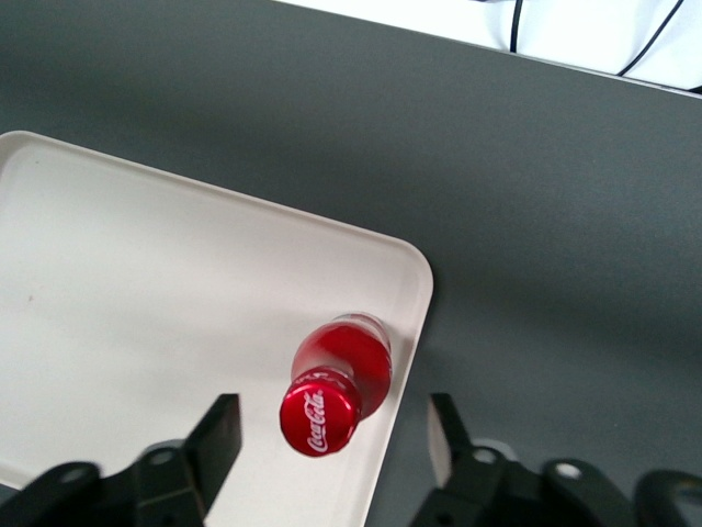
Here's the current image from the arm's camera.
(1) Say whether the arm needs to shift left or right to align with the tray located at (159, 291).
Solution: left
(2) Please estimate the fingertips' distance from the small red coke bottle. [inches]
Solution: 0.3
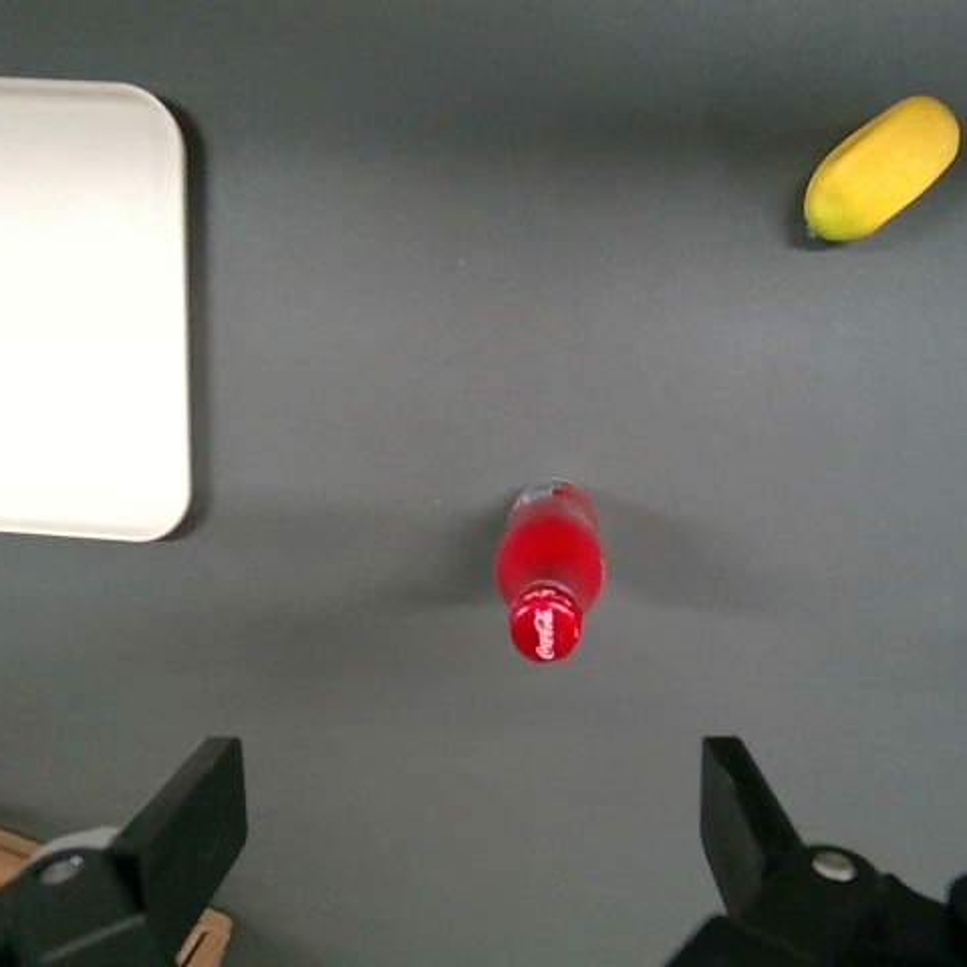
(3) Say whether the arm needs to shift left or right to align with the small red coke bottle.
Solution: right
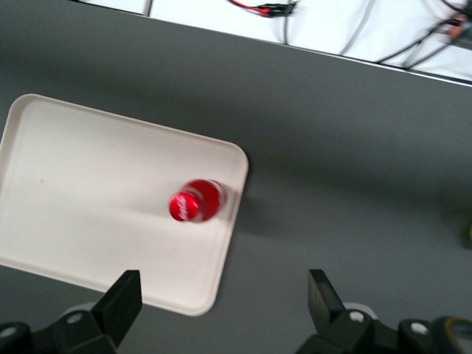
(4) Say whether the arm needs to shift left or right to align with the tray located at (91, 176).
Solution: left
